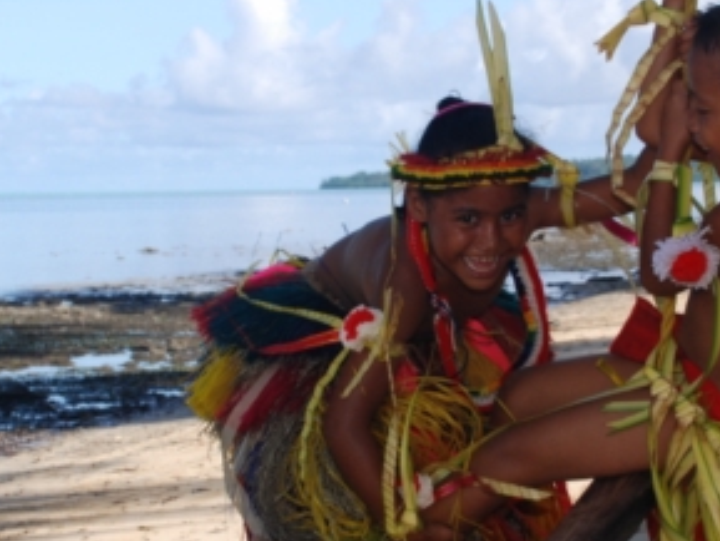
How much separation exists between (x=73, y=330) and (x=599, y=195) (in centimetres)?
1739

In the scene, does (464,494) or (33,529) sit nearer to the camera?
(464,494)

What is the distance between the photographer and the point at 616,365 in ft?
10.6

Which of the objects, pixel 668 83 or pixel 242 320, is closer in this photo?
pixel 668 83

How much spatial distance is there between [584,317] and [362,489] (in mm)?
13306

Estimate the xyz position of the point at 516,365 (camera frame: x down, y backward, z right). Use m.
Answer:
(0.24, -3.76, 0.40)

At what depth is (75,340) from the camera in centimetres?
1904

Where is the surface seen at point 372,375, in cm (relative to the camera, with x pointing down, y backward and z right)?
(25, -349, 3)

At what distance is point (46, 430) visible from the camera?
12.2 m

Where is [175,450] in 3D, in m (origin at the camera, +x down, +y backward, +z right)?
(1.23, -10.04, -1.27)

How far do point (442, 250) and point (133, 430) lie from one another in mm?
8728

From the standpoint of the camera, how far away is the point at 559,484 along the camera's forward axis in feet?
12.2

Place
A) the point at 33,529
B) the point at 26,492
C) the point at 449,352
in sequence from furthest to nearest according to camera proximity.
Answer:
1. the point at 26,492
2. the point at 33,529
3. the point at 449,352

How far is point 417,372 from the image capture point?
11.8 feet

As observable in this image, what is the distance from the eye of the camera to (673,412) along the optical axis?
3.08 meters

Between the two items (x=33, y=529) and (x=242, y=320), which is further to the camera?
(x=33, y=529)

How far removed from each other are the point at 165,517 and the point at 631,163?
4154 millimetres

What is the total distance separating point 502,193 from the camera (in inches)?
135

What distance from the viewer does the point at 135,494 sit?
808 cm

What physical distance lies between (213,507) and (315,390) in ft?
12.2

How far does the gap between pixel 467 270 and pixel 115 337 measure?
16381 mm

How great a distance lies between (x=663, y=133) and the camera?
3.24m

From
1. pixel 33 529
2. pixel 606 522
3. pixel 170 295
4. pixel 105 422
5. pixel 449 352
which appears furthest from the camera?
pixel 170 295
